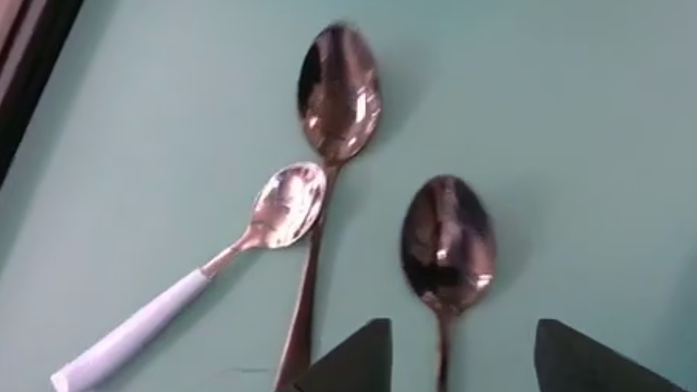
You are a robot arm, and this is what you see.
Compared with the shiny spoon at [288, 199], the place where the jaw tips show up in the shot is lower.
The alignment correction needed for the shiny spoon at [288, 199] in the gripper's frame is 7.0 cm to the left and 0.1 cm up.
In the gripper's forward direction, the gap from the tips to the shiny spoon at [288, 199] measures 12.5 cm.
